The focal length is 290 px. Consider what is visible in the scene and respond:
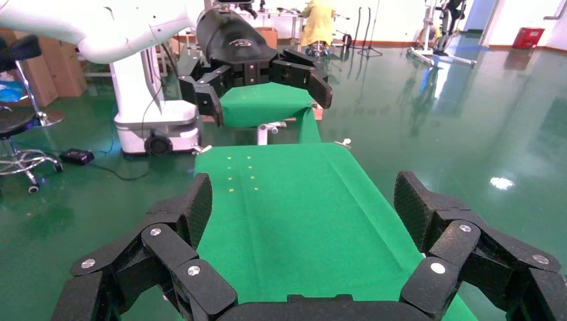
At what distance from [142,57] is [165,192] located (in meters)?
0.861

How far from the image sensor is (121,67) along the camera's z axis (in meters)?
1.806

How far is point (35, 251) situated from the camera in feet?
4.512

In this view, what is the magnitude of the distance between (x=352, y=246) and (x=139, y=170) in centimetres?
165.9

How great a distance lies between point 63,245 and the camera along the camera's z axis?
1.404 meters

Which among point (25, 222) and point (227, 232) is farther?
point (25, 222)

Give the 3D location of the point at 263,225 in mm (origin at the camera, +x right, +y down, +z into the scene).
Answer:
(-58, 161, 761)

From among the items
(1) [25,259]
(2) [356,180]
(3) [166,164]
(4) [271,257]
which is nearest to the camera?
(4) [271,257]

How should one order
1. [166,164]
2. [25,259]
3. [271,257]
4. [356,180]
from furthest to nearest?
[166,164]
[25,259]
[356,180]
[271,257]

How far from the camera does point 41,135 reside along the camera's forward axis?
232.2 cm

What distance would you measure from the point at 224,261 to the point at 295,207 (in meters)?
0.255

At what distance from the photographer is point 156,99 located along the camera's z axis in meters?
1.940

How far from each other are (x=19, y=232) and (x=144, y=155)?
2.631 feet

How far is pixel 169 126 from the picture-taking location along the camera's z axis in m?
1.948

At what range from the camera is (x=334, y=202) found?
0.851m

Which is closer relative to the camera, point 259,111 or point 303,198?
point 303,198

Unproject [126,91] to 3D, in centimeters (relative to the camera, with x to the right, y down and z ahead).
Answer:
(-102.4, -46.8, 187.0)

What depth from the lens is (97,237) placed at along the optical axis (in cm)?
144.6

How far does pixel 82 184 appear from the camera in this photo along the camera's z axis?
1.793 metres

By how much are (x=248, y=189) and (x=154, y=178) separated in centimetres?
121.1

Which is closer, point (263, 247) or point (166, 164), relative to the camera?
point (263, 247)

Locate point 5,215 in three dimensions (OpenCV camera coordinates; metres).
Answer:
(-1.526, 0.283, 1.578)

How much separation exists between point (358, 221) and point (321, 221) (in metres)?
0.100
